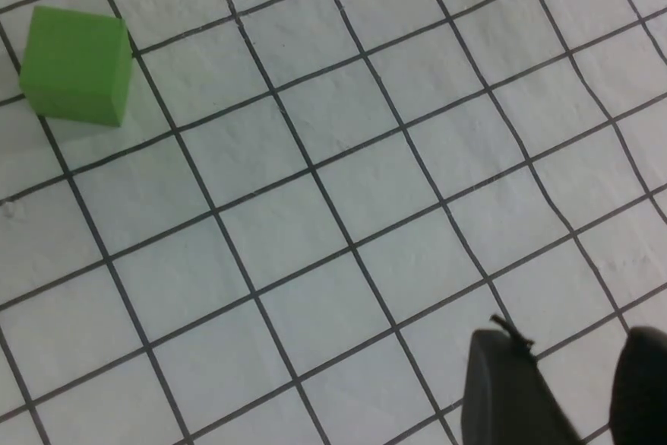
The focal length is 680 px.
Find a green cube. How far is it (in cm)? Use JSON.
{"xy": [76, 68], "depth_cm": 26.5}
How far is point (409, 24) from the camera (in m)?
0.34
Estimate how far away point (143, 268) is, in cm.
28.9
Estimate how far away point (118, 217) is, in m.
0.29
